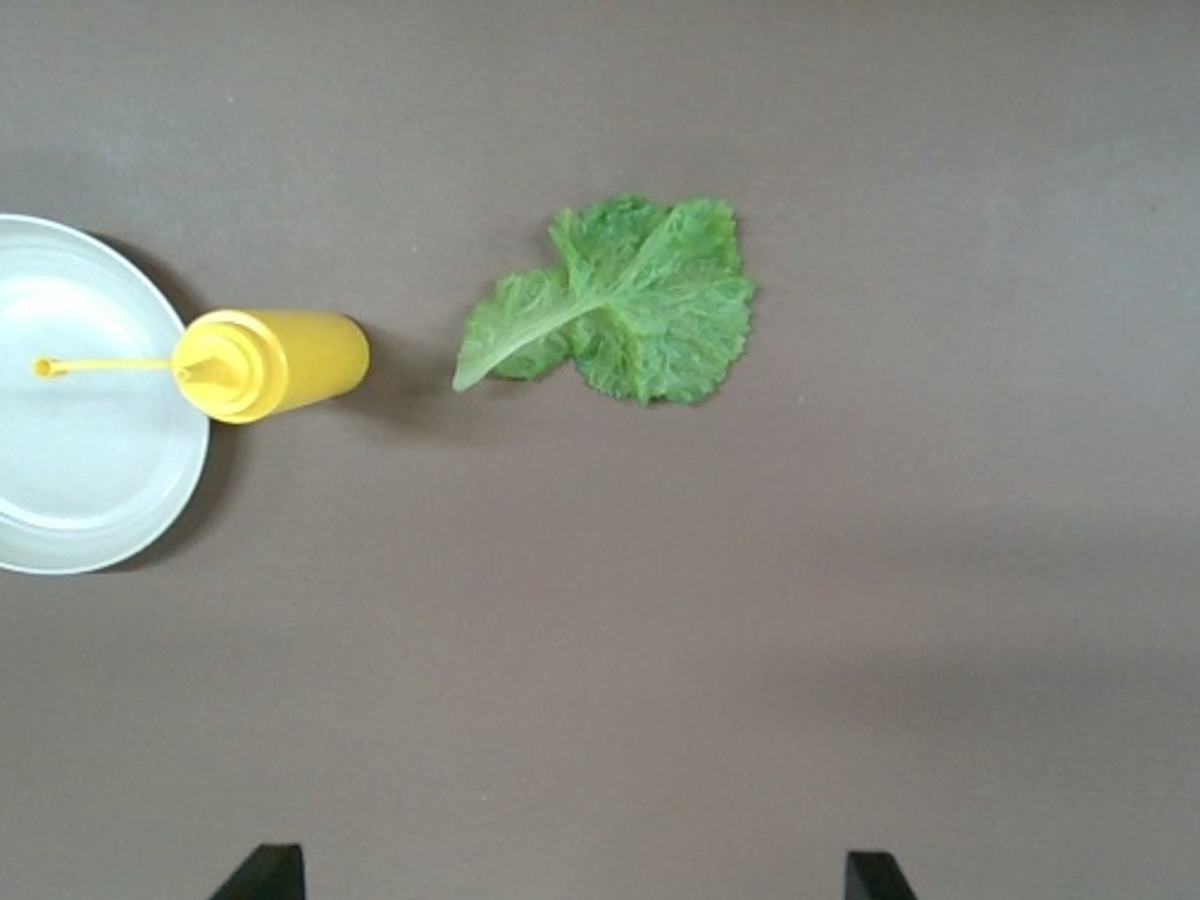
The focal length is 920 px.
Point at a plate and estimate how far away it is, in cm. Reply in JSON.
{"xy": [44, 475], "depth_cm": 53.4}
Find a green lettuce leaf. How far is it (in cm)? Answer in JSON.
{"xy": [646, 305], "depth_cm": 49.9}
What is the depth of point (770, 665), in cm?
56.6
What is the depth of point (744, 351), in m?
0.526
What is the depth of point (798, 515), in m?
0.547
